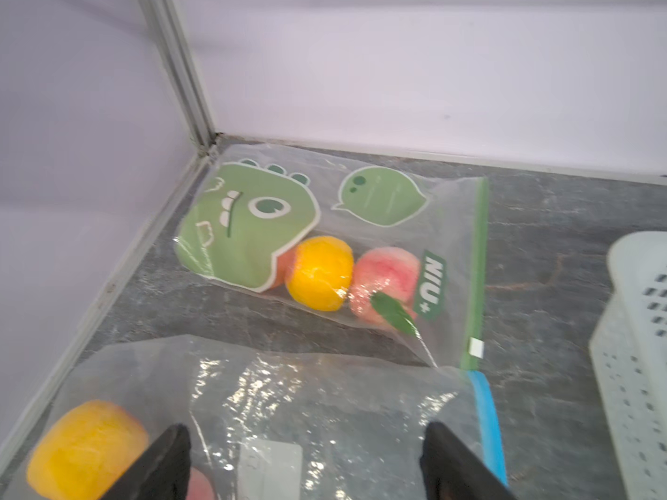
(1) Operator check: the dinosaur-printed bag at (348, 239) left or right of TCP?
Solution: Right.
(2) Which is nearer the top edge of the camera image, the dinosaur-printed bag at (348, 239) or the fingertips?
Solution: The dinosaur-printed bag at (348, 239).
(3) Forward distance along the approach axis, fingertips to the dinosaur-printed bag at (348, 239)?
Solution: 235 mm.
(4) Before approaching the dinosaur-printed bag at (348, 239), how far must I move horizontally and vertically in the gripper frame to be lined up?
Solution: Right: 51 mm; down: 37 mm.
